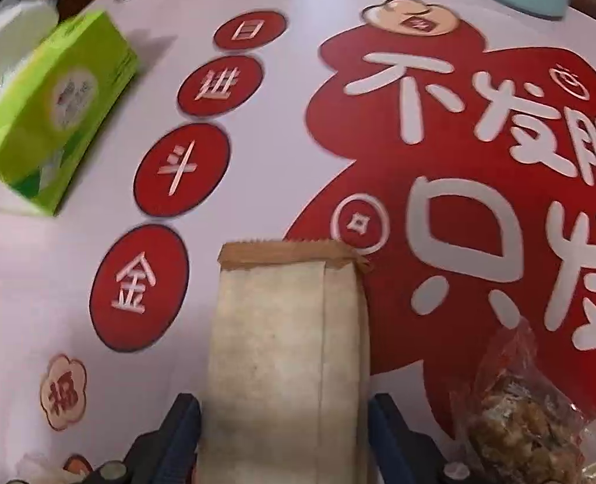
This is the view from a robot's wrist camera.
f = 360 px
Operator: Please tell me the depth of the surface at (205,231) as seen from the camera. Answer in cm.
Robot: about 16.2 centimeters
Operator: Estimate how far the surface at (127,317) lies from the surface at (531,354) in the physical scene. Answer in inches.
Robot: about 7.1 inches
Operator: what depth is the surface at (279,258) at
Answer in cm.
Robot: about 13.6 centimeters
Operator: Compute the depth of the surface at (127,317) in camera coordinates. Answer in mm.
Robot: about 149 millimeters
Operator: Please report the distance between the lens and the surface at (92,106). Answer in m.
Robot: about 0.193 meters
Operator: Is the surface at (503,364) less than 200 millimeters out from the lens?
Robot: yes
